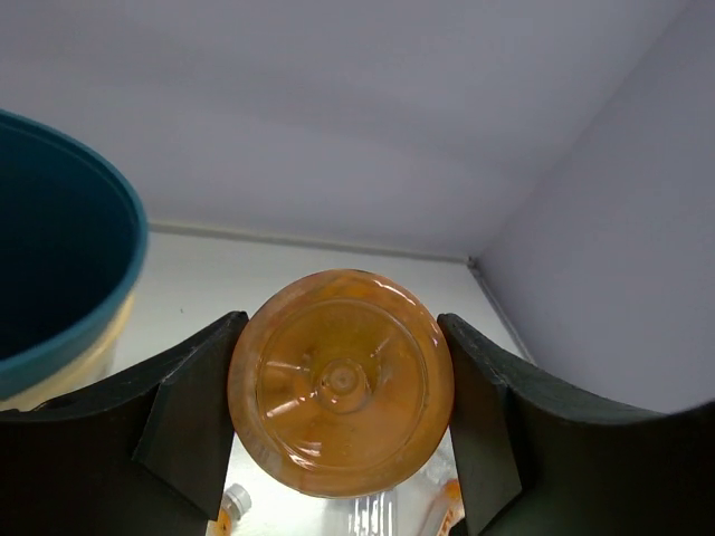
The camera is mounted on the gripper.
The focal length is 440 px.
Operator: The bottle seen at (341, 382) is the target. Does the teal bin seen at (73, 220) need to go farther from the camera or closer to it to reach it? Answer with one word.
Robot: closer
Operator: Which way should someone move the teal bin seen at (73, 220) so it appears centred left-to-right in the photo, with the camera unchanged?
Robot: right
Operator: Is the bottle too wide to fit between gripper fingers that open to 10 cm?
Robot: No
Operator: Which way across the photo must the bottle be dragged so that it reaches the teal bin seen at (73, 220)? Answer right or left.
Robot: left
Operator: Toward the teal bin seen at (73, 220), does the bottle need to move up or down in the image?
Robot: up
